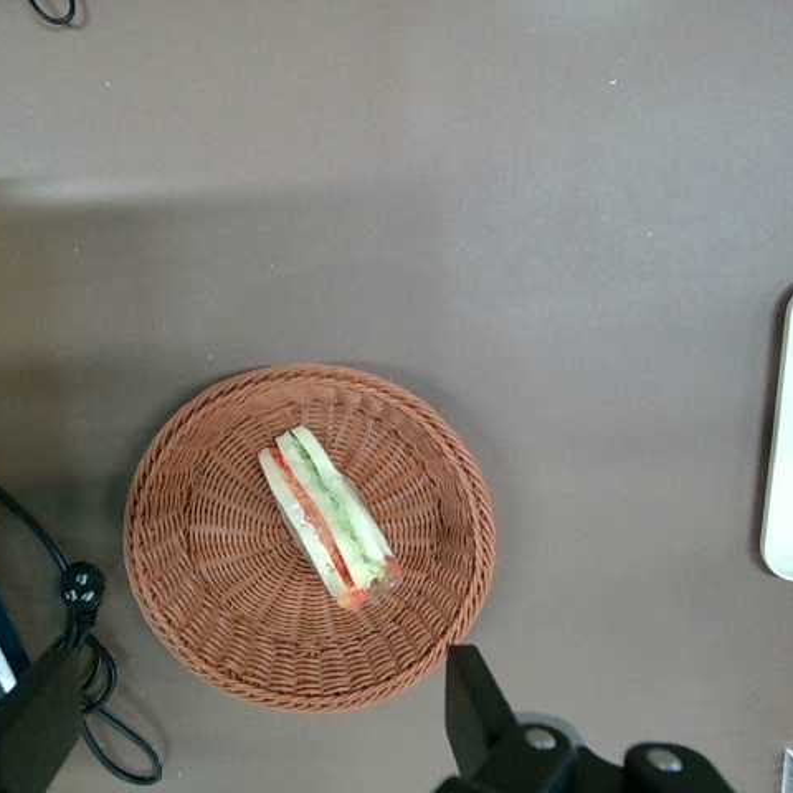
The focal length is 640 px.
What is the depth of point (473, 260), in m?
0.516
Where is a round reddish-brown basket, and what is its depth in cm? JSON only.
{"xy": [220, 560], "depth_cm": 54.9}
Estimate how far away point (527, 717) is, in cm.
58.9
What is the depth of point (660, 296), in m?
0.520
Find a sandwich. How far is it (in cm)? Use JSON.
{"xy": [327, 516], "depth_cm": 45.6}
